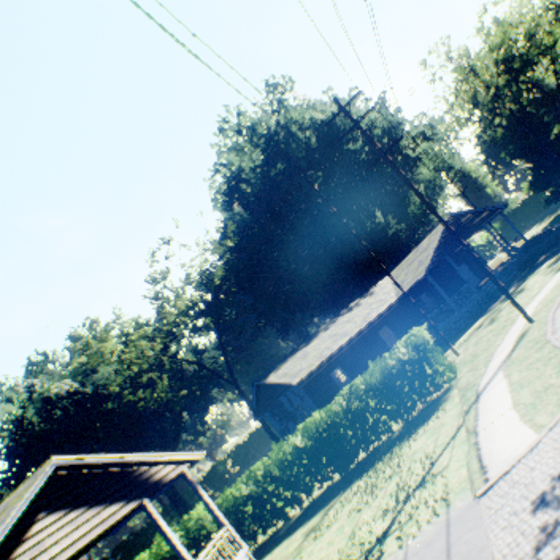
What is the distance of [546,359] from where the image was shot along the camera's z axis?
43.1ft

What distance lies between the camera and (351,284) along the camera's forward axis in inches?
2130

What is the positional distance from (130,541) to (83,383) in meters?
22.6

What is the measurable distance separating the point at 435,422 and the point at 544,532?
1055 centimetres

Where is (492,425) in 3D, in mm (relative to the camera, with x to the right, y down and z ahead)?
(5366, 3686, 12097)

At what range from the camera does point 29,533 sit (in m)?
13.2

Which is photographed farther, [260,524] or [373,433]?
[260,524]

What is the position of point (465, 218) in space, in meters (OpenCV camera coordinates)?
(14.17, -4.68, 36.58)

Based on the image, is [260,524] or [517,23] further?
[517,23]

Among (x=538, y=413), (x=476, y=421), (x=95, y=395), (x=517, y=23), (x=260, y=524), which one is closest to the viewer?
(x=538, y=413)

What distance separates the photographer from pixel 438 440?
1512cm

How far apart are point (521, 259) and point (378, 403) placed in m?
17.6

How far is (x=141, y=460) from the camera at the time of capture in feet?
55.2

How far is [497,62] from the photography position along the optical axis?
1595 inches

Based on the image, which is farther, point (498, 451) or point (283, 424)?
point (283, 424)

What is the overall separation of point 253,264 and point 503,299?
32.3m

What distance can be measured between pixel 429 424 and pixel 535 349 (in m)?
4.93

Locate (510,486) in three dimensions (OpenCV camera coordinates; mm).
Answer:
(4284, 3844, 8901)

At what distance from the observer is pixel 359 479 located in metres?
18.8

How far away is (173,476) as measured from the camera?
18.2 m

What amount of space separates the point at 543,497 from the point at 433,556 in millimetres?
2560

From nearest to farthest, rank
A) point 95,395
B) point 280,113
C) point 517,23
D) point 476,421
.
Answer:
point 476,421 → point 517,23 → point 280,113 → point 95,395

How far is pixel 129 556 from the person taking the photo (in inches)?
2693
